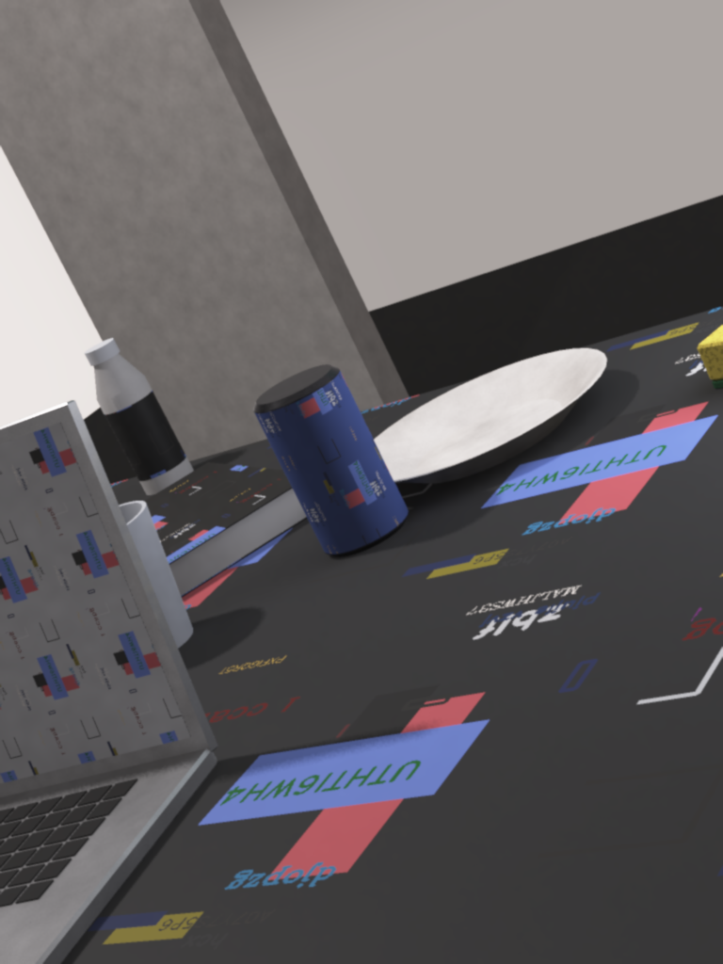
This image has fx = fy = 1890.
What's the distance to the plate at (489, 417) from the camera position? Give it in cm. I'd say 146.0 centimeters.
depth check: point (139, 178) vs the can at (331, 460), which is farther Point (139, 178) is the farther one.
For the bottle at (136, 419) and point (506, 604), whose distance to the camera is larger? I think the bottle at (136, 419).
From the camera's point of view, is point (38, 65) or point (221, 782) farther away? It would be point (38, 65).
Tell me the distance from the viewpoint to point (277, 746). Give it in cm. That's 105.5 centimeters.
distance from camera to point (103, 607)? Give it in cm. Close to 106.8 centimeters.
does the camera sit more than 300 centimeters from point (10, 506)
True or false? False
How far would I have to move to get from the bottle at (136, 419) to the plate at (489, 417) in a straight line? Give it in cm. Somewhere around 40.3 centimeters.
